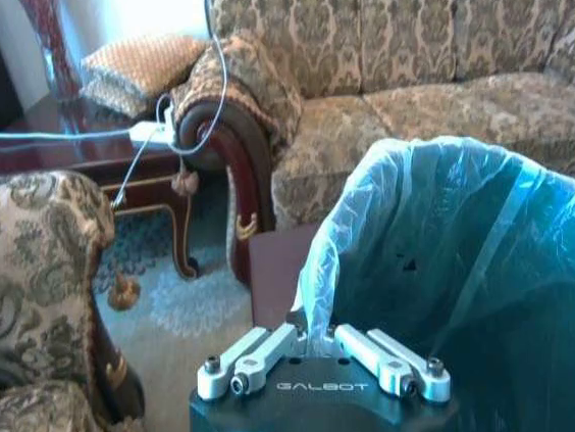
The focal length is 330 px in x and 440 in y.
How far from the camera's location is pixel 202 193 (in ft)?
4.486

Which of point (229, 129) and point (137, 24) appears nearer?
point (229, 129)

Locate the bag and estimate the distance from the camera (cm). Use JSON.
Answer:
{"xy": [443, 227], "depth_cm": 23.3}

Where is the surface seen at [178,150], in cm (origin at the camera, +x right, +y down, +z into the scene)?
(-39.0, -17.8, 119.2)

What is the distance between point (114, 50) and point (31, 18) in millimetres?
443

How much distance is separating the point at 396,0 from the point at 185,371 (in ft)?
5.307

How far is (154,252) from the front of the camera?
5.505 feet

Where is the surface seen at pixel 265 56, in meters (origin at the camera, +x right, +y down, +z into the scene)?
(-0.089, -0.487, 1.337)

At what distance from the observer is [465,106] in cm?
146.4

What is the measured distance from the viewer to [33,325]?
708 mm

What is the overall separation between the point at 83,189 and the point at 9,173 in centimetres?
62.8

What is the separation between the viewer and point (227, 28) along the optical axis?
5.185 feet

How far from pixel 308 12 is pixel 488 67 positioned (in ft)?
3.361

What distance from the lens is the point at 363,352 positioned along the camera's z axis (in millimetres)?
138

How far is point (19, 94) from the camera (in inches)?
74.12

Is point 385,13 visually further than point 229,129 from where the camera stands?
Yes

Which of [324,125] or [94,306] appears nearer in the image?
[94,306]

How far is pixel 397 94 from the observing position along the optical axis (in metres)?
1.669
